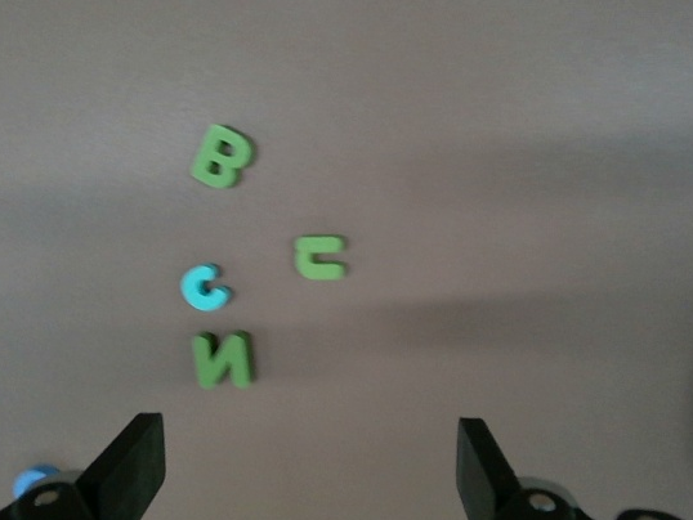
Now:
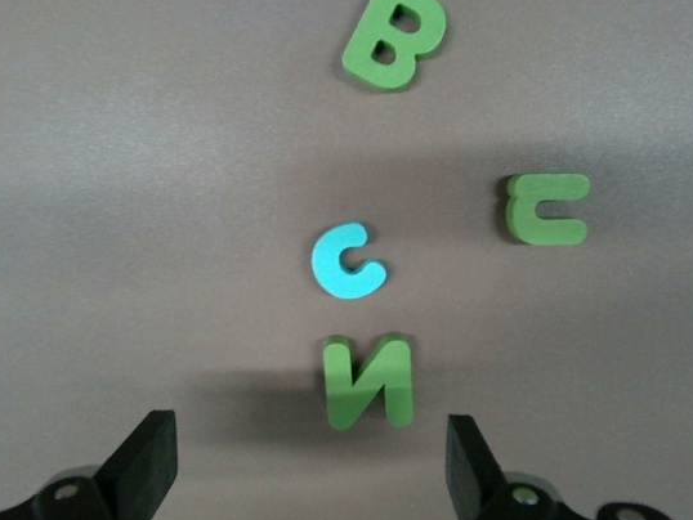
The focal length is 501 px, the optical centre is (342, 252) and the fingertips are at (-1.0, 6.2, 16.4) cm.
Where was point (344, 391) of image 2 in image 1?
[207, 366]
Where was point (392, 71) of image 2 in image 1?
[220, 178]
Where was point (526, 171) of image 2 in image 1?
[305, 234]
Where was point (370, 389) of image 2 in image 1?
[222, 365]
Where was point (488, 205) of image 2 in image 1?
[287, 254]
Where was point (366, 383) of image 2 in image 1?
[220, 361]
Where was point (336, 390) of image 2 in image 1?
[202, 365]
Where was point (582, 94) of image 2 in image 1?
[333, 190]
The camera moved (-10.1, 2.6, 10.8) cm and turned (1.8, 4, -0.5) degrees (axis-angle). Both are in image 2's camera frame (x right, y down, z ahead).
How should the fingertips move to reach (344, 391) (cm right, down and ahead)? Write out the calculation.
Match in image 1: (207, 366)
Lens distortion: small
Without the rotation = (207, 366) rotated by (-1.8, -4, 0.5) degrees = (166, 384)
Disparity in x = 166 - 344 = -178 px
Pixels from centre = 166 - 342 = -176 px
Depth = (focal length * move right - pixels from centre * move ahead) / disparity = (501 * (-10.1) - (-176) * 10.8) / (-178) = (-5060.1 - (-1900.8)) / (-178) = -3159.3 / (-178) = 17.7 cm
Right of the camera = (x - centre x) * depth / focal length = (344 - 342) * 17.7 / 501 = 0.1 cm
Down from the camera = (y - centre y) * depth / focal length = (391 - 252) * 17.7 / 501 = 4.9 cm
From the fingertips = (right, down, depth) - fingertips = (0.1, 4.9, 17.7) - (-1.0, 6.2, 16.4) = (1.1, -1.3, 1.3) cm
Would closing now pinch that exact spot? maybe
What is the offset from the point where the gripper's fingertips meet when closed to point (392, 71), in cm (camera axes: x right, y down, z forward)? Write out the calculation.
Match in image 1: (220, 178)
Lens distortion: small
Without the rotation = (220, 178) rotated by (-1.8, -4, 0.5) degrees = (183, 191)
Disparity in x = 183 - 392 = -209 px
Pixels from centre = 183 - 342 = -159 px
Depth = (focal length * move right - pixels from centre * move ahead) / disparity = (501 * (-10.1) - (-159) * 10.8) / (-209) = (-5060.1 - (-1717.2)) / (-209) = -3342.9 / (-209) = 16.0 cm
Right of the camera = (x - centre x) * depth / focal length = (392 - 342) * 16.0 / 501 = 1.6 cm
Down from the camera = (y - centre y) * depth / focal length = (71 - 252) * 16.0 / 501 = -5.8 cm
From the fingertips = (right, down, depth) - fingertips = (1.6, -5.8, 16.0) - (-1.0, 6.2, 16.4) = (2.6, -12.0, -0.4) cm
Would closing now pinch that exact spot? no
